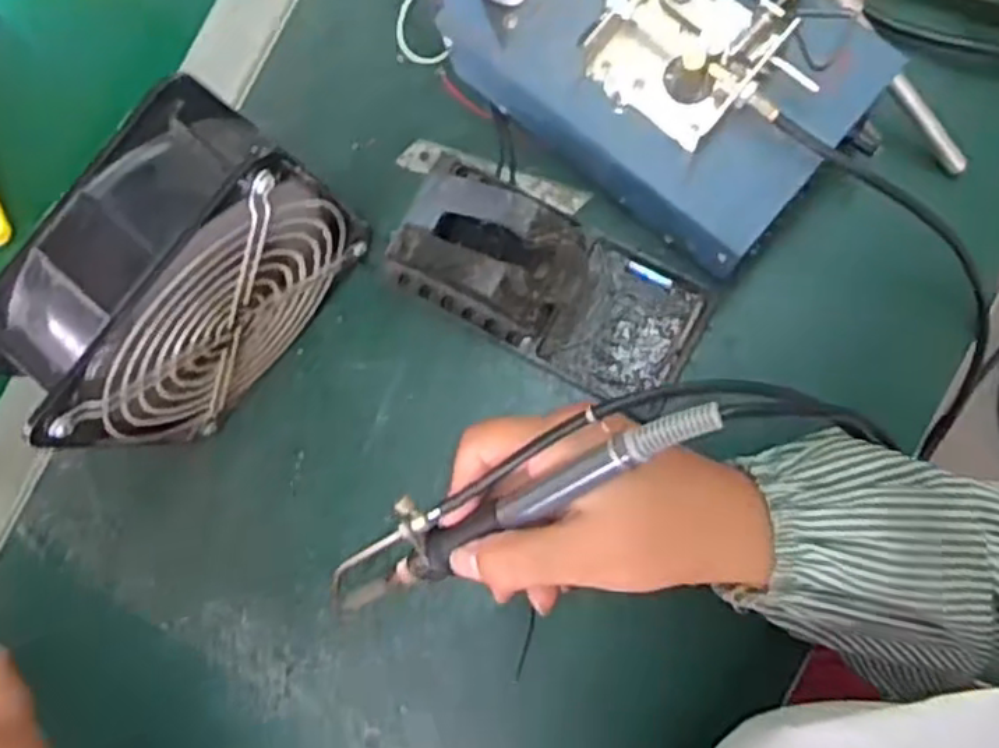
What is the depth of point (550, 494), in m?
0.334
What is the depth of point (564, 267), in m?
0.385
